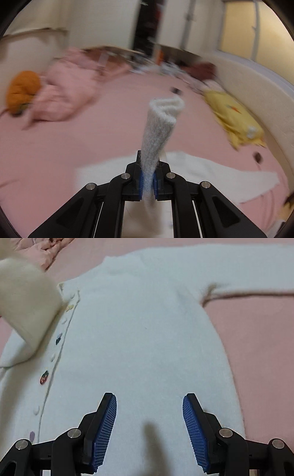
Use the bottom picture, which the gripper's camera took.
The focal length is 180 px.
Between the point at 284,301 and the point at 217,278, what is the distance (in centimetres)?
9.8

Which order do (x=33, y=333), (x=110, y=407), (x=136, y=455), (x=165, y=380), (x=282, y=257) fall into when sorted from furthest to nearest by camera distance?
1. (x=33, y=333)
2. (x=282, y=257)
3. (x=165, y=380)
4. (x=136, y=455)
5. (x=110, y=407)

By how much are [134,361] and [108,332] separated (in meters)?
0.072

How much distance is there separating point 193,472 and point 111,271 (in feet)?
1.241

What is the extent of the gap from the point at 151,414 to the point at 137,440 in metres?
0.028

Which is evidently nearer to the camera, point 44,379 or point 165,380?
point 165,380

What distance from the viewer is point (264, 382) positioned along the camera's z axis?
0.452 feet

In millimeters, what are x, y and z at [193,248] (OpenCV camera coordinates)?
(87, -205, 294)

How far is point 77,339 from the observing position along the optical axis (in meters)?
0.271

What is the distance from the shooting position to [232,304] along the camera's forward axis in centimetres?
19.8

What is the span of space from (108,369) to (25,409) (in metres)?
0.160

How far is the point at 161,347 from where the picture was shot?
197 millimetres

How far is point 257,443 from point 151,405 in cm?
10.7

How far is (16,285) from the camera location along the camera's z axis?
9.71 inches

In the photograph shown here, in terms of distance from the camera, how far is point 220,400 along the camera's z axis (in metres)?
0.133

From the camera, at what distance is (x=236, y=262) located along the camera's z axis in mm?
231

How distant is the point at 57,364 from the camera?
0.259 meters

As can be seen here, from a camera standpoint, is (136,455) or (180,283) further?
(180,283)

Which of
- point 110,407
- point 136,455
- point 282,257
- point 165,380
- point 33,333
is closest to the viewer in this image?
point 110,407

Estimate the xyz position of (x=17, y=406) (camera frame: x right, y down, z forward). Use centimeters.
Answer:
(-21.8, 8.6, 24.6)

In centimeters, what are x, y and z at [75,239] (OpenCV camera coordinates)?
(-44.6, -72.2, 89.6)

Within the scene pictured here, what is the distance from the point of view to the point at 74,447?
68mm

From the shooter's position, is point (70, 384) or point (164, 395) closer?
point (164, 395)
